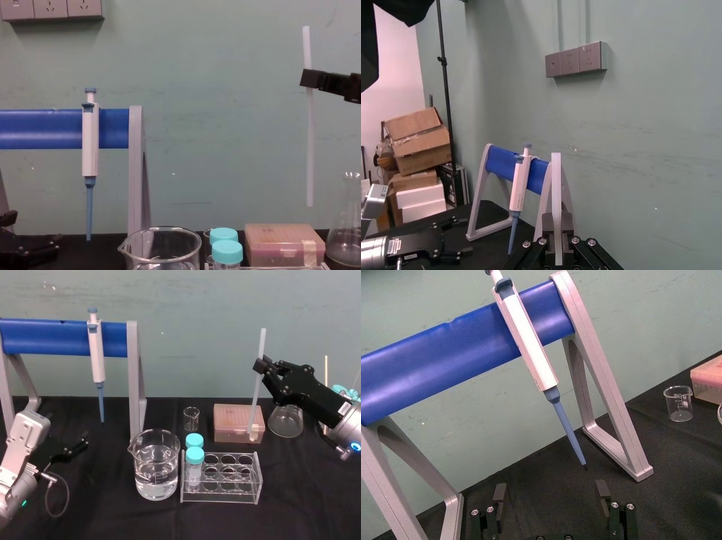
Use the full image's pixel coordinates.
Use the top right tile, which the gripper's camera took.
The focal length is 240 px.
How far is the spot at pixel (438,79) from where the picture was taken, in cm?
205.3cm
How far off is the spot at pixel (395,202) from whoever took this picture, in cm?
167.6cm
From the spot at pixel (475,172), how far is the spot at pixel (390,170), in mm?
899mm
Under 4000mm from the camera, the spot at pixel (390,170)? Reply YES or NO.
YES
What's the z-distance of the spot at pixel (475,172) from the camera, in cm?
165.7cm
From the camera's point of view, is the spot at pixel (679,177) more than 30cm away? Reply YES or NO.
YES
